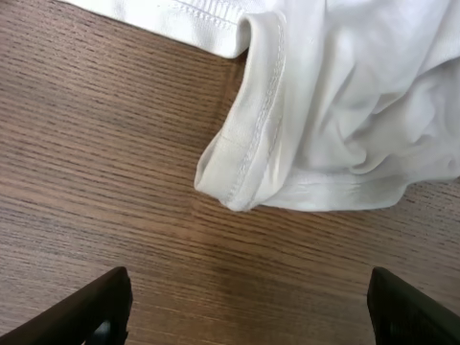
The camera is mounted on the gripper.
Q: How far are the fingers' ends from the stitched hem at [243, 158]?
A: Estimated at 6 cm.
